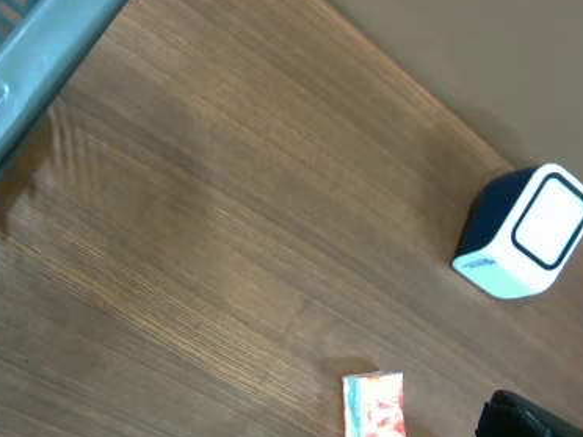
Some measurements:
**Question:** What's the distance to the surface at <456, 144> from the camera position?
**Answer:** approx. 0.592 meters

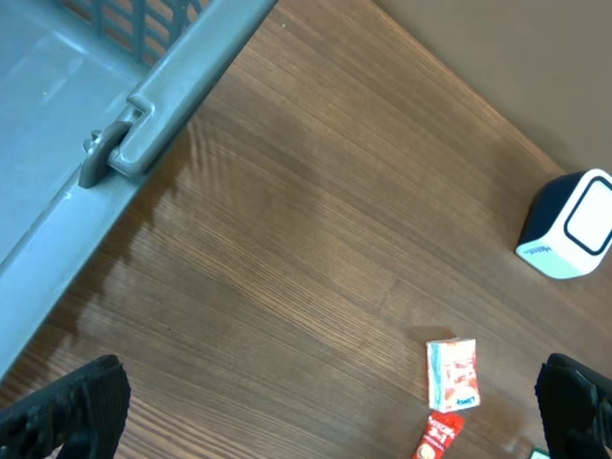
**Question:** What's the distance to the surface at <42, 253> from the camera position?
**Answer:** approx. 0.211 meters

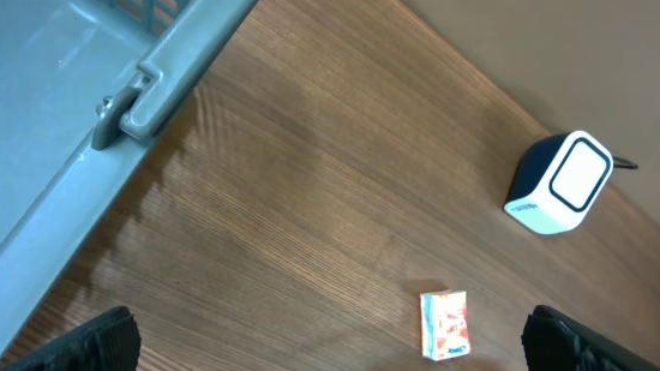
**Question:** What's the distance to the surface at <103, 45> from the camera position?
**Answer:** approx. 0.378 meters

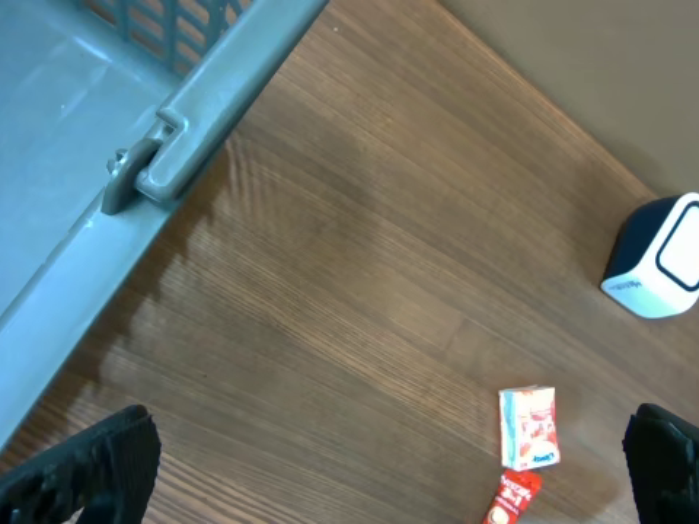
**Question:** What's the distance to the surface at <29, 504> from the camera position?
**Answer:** approx. 0.069 meters

